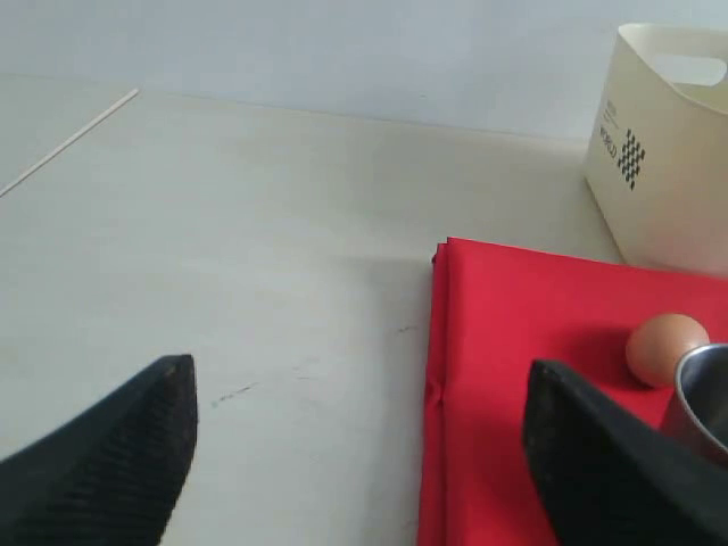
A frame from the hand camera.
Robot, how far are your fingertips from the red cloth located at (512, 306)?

26.2 centimetres

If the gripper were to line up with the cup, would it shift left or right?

right

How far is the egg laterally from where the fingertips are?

right by 16.8 centimetres

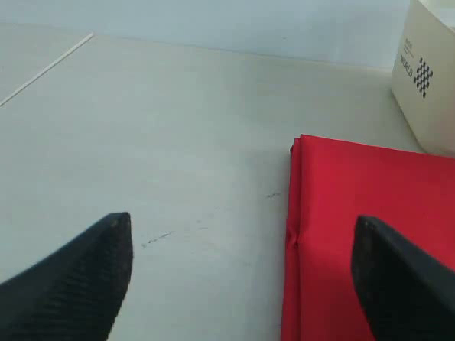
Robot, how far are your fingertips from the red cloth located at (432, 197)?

30.0 centimetres

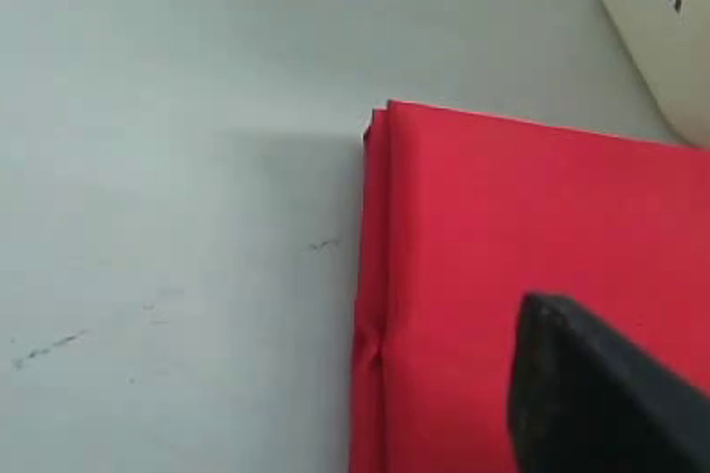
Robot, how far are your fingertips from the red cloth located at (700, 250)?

29.8 centimetres

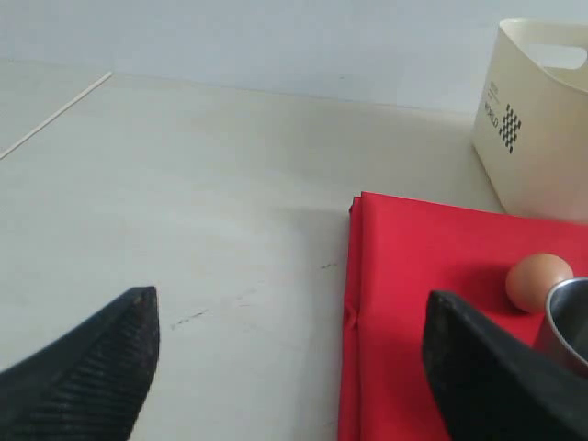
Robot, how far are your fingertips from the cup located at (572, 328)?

21.4 centimetres

